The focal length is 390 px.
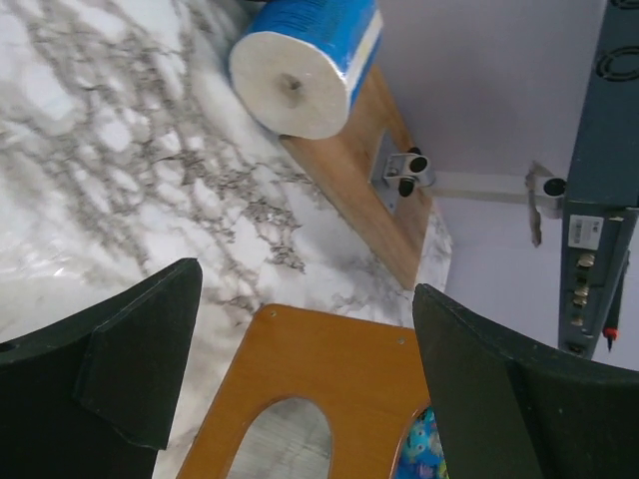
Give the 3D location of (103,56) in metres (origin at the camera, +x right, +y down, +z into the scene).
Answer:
(-0.146, -0.126, 0.259)

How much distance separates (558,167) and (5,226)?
0.752 metres

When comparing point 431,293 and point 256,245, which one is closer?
point 431,293

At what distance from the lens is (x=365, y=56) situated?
335 mm

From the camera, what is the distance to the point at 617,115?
28.2 cm

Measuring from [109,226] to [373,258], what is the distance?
0.420 m

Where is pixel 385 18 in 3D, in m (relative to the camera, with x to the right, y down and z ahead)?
(0.086, -0.305, 0.523)

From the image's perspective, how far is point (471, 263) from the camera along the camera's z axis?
0.988 meters

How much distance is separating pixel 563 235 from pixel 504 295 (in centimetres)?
66.1

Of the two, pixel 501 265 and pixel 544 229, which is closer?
pixel 544 229

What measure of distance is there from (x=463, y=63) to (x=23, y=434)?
2.038 feet

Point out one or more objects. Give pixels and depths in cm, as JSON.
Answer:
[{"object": "blue roll", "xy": [306, 60], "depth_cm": 29.7}, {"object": "wooden board", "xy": [359, 181], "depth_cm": 53.7}]

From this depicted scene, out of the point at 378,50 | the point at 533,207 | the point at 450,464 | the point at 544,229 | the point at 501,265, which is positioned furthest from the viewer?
the point at 501,265

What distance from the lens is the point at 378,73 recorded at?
1.885 feet

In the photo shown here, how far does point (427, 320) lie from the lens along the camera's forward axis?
12.4cm

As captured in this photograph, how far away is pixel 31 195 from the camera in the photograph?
0.752ft

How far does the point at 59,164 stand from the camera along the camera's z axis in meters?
0.241

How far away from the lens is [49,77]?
23.3 centimetres
